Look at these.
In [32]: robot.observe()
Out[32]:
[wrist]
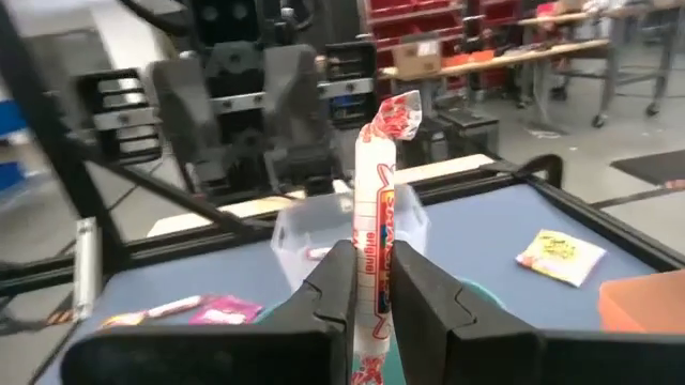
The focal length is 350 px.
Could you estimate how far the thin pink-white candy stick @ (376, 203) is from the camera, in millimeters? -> approximately 101 millimeters
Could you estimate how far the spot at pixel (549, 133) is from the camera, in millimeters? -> approximately 3087 millimeters
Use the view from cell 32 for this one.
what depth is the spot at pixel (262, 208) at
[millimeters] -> approximately 703 millimeters
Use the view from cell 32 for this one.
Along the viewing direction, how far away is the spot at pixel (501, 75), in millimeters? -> approximately 4323 millimeters
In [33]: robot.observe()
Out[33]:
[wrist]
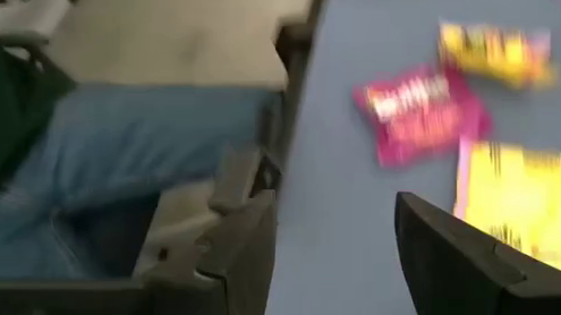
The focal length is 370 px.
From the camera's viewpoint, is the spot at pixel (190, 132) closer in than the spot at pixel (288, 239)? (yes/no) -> no
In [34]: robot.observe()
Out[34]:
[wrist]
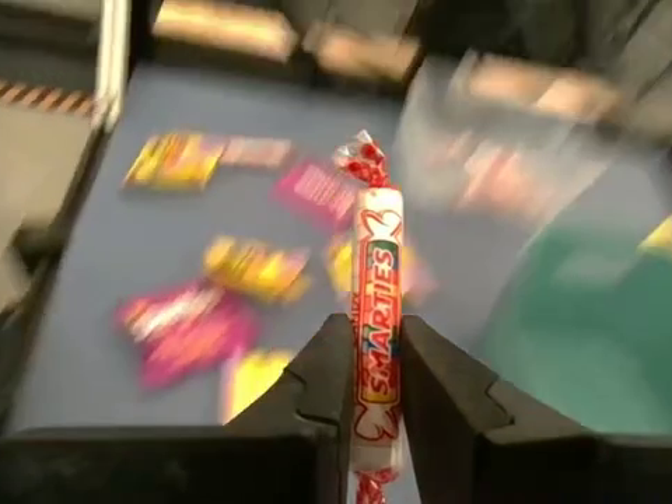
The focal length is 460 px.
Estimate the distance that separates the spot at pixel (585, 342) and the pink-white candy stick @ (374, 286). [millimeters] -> approximately 368 millimeters
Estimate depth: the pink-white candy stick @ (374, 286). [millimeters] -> approximately 100 millimeters
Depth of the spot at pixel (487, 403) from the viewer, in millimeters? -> approximately 65 millimeters
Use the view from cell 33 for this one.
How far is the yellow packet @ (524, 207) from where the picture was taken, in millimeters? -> approximately 213 millimeters
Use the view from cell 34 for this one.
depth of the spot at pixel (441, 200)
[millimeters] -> approximately 482 millimeters
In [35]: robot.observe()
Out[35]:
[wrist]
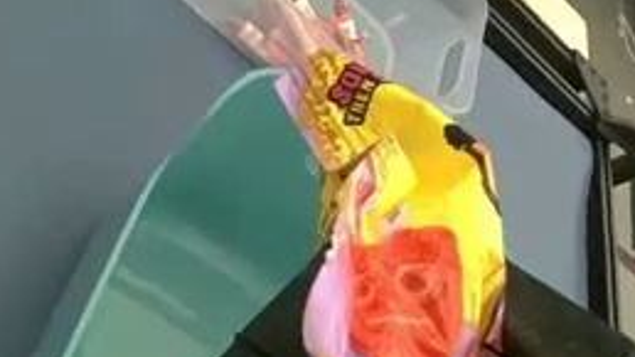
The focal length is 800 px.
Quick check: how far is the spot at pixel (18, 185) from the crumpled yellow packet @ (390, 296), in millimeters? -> approximately 302 millimeters
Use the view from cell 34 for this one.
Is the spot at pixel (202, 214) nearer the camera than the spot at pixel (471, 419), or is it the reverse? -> the spot at pixel (471, 419)
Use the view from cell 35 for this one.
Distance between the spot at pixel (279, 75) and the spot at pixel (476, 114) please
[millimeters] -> approximately 361 millimeters
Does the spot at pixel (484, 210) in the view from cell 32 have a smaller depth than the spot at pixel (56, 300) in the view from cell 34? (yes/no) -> no
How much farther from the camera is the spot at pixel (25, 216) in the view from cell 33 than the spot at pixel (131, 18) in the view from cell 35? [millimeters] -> 74 millimeters
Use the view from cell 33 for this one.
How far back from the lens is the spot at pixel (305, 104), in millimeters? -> approximately 291 millimeters
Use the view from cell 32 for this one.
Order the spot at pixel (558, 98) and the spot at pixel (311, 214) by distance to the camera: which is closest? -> the spot at pixel (311, 214)
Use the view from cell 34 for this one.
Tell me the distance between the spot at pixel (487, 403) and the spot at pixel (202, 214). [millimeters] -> approximately 361 millimeters
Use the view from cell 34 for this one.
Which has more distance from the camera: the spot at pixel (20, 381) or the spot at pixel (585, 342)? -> the spot at pixel (585, 342)
